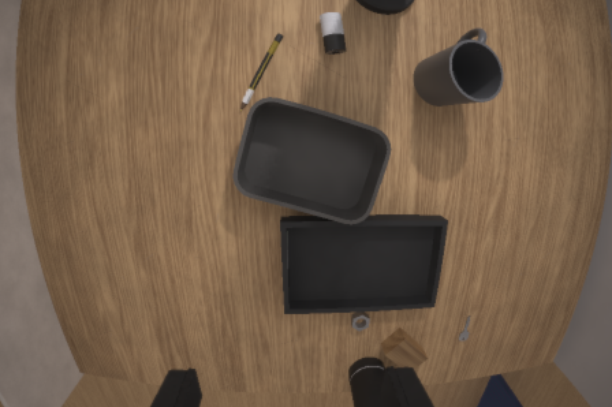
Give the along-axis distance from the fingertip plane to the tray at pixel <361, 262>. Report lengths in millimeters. 335mm
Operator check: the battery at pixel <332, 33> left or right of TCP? Right
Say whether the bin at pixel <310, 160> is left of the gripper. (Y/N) N
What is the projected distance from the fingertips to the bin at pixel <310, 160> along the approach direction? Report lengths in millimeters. 339mm
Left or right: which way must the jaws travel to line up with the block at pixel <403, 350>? Right
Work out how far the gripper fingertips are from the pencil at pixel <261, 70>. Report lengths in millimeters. 366mm
